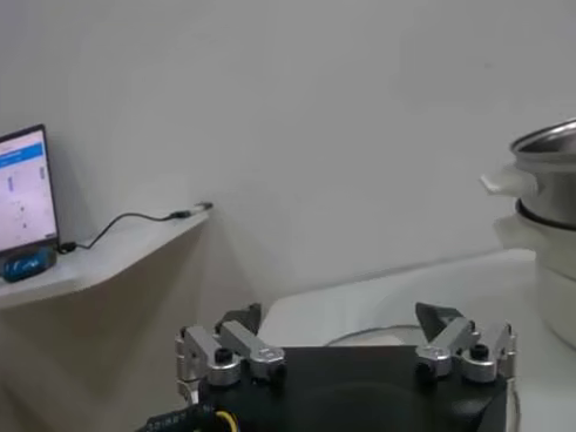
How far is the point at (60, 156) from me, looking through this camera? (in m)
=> 0.825
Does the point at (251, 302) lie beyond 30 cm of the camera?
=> yes
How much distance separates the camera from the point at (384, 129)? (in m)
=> 0.670
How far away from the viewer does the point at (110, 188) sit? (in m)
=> 0.817
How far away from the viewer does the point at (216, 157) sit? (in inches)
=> 29.6
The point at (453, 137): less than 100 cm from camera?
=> yes
